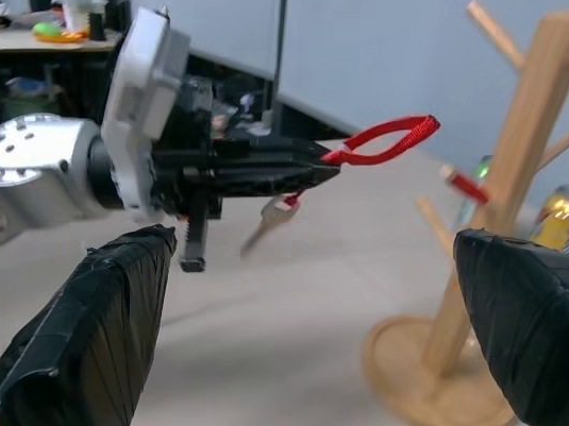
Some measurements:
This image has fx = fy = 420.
The point at (516, 313) is at a depth of 0.077 meters.
The range from the camera to the point at (353, 397) is 0.332 meters.
Relative to the camera, the point at (459, 243) sits at a depth of 0.103 meters.
From where the picture was taken, the point at (79, 138) is about 0.227 meters away.
The real-world distance between the point at (59, 293) and the point at (79, 138) is approximately 0.184 meters.
Relative to the camera, the point at (59, 293) sits at a depth of 0.068 meters.
The distance from the camera to the point at (539, 252) is 0.078 meters.
